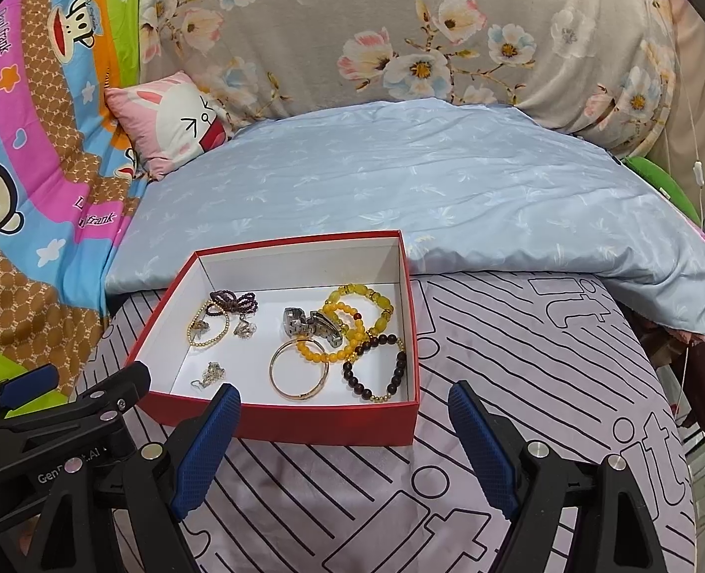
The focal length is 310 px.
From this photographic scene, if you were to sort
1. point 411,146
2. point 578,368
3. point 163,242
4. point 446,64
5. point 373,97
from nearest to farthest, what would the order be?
point 578,368 → point 163,242 → point 411,146 → point 446,64 → point 373,97

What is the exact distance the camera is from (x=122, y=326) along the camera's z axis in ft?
1.086

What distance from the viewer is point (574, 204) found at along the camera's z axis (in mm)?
390

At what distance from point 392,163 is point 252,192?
0.255m

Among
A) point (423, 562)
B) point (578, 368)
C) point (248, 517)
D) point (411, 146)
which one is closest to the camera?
point (423, 562)

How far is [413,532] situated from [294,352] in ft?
0.611

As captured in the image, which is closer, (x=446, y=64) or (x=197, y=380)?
(x=197, y=380)

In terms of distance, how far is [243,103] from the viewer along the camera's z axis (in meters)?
0.895

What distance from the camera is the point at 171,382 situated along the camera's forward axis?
0.254m

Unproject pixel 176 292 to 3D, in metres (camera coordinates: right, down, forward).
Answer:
(-0.180, 0.004, 0.279)

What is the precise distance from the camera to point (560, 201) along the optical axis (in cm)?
39.6

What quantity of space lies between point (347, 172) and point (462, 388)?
0.475m

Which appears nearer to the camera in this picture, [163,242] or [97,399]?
[97,399]

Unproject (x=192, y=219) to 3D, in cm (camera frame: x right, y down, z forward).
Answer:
(-26.0, -11.3, 44.7)

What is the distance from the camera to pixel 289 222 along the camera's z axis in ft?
1.293

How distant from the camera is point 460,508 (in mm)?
156

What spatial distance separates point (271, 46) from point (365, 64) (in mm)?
308

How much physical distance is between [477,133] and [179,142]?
0.823 m

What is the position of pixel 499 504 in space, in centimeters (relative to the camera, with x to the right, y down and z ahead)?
(3.8, 5.5, 5.8)

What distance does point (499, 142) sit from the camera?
0.638 m

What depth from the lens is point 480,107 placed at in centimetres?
84.8

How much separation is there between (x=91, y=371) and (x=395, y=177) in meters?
0.525

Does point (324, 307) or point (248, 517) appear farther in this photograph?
point (324, 307)
